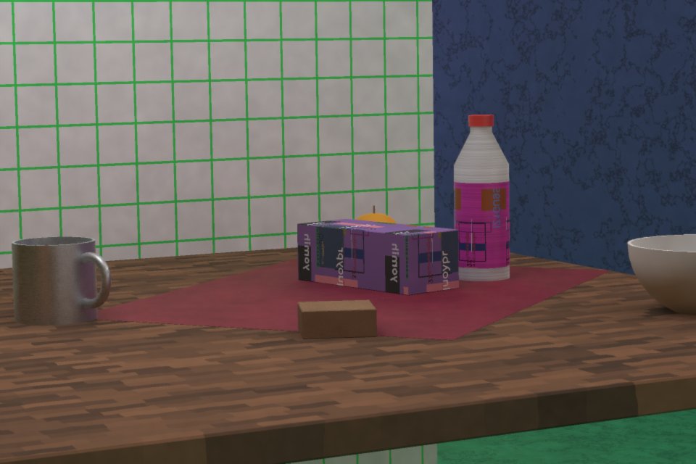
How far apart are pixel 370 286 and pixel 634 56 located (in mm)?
4173

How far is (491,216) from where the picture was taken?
205.9 centimetres

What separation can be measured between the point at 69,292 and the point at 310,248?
1.259ft

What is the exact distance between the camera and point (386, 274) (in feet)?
6.495

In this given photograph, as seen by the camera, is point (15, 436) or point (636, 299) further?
point (636, 299)

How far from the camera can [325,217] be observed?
2.473 metres

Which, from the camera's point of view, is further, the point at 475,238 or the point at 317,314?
the point at 475,238

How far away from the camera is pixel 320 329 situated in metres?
1.669

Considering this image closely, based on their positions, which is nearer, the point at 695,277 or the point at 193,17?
the point at 695,277

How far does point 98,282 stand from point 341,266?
30.7cm

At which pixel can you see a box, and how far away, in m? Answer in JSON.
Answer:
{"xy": [378, 256], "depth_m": 1.987}

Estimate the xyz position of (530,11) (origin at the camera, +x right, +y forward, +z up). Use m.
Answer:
(0.673, 6.408, 0.812)

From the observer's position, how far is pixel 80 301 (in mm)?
1791

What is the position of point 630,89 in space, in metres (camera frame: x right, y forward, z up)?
(0.982, 6.034, 0.495)

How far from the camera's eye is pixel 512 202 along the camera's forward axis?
6563 mm

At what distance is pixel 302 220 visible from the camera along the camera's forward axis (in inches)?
96.71

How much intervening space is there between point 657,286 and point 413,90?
824 millimetres

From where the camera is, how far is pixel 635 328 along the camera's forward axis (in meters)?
1.702
